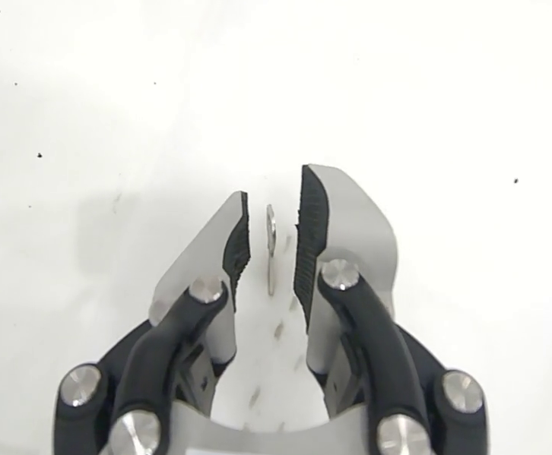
The range from the camera to the key at column 271, row 251 is 151 millimetres.
The distance between the lens and point column 521, row 364 is 160 millimetres.
The z-distance from the camera to point column 124, row 117 is 148 millimetres.
